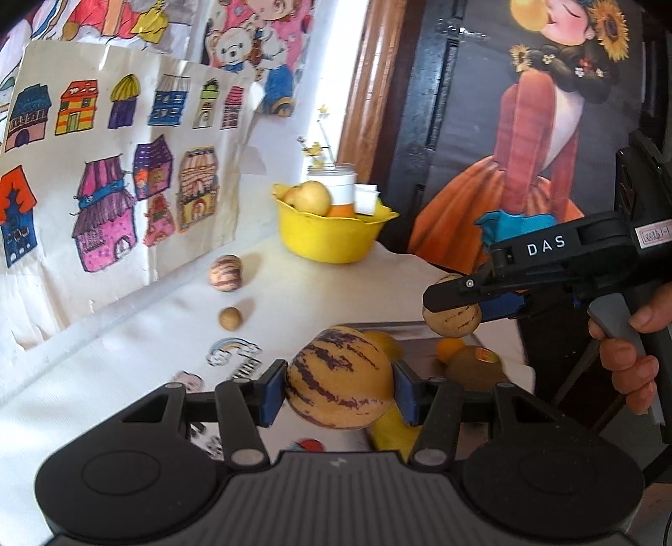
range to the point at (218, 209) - 40 cm
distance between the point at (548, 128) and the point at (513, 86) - 14 cm
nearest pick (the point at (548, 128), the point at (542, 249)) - the point at (542, 249)
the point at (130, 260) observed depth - 28 cm
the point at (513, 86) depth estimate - 57 cm
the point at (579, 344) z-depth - 83 cm
